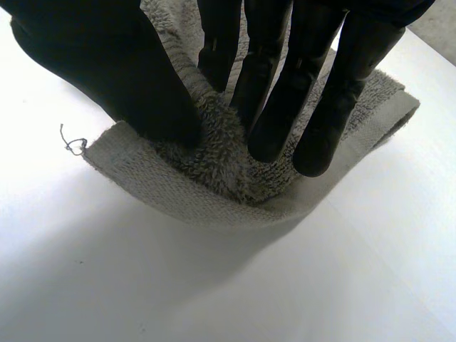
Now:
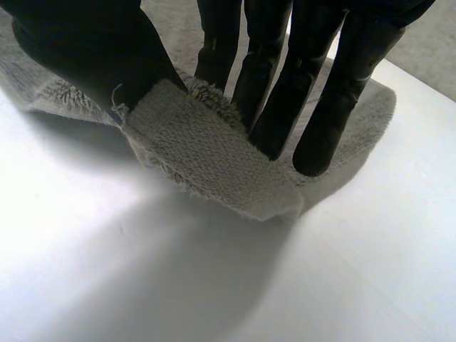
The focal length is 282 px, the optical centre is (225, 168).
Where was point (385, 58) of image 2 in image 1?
[412, 32]
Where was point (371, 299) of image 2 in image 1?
[363, 256]
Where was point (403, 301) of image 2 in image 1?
[395, 263]
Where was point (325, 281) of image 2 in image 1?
[319, 233]
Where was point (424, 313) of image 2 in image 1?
[414, 277]
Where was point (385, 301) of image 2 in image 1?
[377, 260]
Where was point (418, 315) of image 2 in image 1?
[408, 278]
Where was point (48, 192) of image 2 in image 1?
[38, 106]
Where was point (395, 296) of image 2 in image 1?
[388, 257]
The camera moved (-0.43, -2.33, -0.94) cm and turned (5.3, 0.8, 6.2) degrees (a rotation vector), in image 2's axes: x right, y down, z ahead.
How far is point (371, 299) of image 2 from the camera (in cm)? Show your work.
In image 1: (363, 256)
Lens distortion: small
Corrected for the turn = (363, 256) rotated by (-5.3, -0.8, -6.2) degrees = (373, 269)
Shift in y = 269 − 299 = -30 px
Pixels from centre = 269 − 168 = 101 px
Depth = (focal length × move down − pixels from centre × move ahead) ÷ shift = (282 × (-2.33) − 101 × (-0.94)) ÷ (-30) = (-657.06 − (-94.94)) ÷ (-30) = -562.12 ÷ (-30) = 18.7 cm
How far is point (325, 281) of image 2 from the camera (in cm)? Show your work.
In image 1: (319, 233)
Lens distortion: small
Corrected for the turn = (319, 233) rotated by (-5.3, -0.8, -6.2) degrees = (325, 250)
Shift in y = 250 − 281 = -31 px
Pixels from centre = 250 − 168 = 82 px
Depth = (focal length × move down − pixels from centre × move ahead) ÷ shift = (282 × (-2.33) − 82 × (-0.94)) ÷ (-31) = (-657.06 − (-77.08)) ÷ (-31) = -579.98 ÷ (-31) = 18.7 cm
